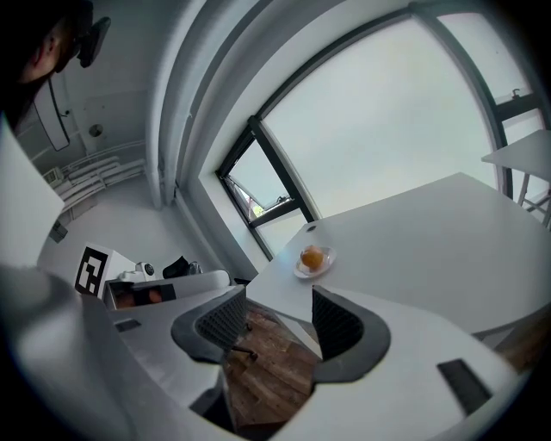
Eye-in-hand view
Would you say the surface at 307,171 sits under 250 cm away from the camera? yes
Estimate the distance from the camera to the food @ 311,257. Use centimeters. Around 36.8 cm.
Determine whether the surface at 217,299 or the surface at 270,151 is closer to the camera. The surface at 217,299, by the look of it.
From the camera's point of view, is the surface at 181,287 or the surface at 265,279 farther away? That would be the surface at 265,279.
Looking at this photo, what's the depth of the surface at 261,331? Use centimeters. About 105.5 cm from the camera.
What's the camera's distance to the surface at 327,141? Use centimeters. It's about 84.2 cm away.
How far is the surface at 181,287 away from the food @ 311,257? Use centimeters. roughly 33.2 cm
